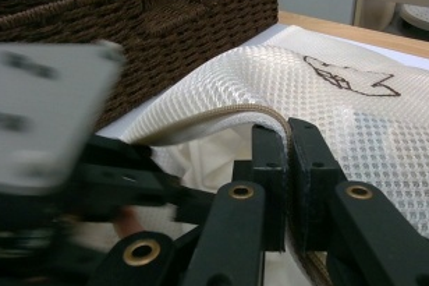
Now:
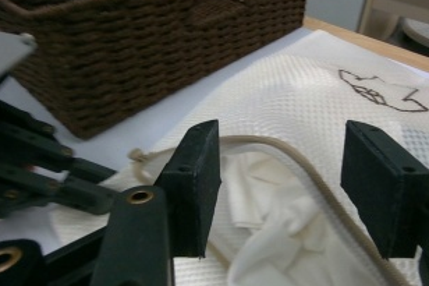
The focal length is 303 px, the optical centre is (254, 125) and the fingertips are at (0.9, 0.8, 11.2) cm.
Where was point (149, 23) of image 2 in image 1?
[94, 35]
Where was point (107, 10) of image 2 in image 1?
[40, 26]
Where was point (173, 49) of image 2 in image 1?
[127, 60]
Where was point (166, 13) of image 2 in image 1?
[112, 22]
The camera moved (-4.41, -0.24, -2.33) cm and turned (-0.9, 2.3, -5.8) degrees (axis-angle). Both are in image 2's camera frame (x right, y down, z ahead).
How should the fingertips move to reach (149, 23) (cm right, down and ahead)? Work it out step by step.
Same point in image 1: (94, 35)
Lens distortion: small
Without the rotation = (94, 35) rotated by (0.9, -2.3, 5.8) degrees = (88, 11)
Shift in x = 88 - 149 = -61 px
Pixels from centre = 88 - 254 = -166 px
Depth = (focal length * move right - pixels from centre * move ahead) / shift = (303 * (-4.41) - (-166) * (-2.33)) / (-61) = (-1336.23 - 386.78) / (-61) = -1723.01 / (-61) = 28.2 cm
Right of the camera = (x - centre x) * depth / focal length = (149 - 254) * 28.2 / 303 = -9.8 cm
Down from the camera = (y - centre y) * depth / focal length = (23 - 125) * 28.2 / 303 = -9.5 cm
From the fingertips = (right, down, depth) - fingertips = (-9.8, -9.5, 28.2) - (0.9, 0.8, 11.2) = (-10.7, -10.3, 17.0) cm
Between the fingers? no
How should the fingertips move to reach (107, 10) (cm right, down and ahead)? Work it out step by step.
Same point in image 1: (40, 26)
Lens distortion: small
Without the rotation = (40, 26) rotated by (0.9, -2.3, 5.8) degrees = (32, -5)
Shift in x = 32 - 107 = -75 px
Pixels from centre = 32 - 254 = -222 px
Depth = (focal length * move right - pixels from centre * move ahead) / shift = (303 * (-4.41) - (-222) * (-2.33)) / (-75) = (-1336.23 - 517.26) / (-75) = -1853.49 / (-75) = 24.7 cm
Right of the camera = (x - centre x) * depth / focal length = (107 - 254) * 24.7 / 303 = -12.0 cm
Down from the camera = (y - centre y) * depth / focal length = (10 - 125) * 24.7 / 303 = -9.4 cm
From the fingertips = (right, down, depth) - fingertips = (-12.0, -9.4, 24.7) - (0.9, 0.8, 11.2) = (-12.9, -10.2, 13.5) cm
Between the fingers? no
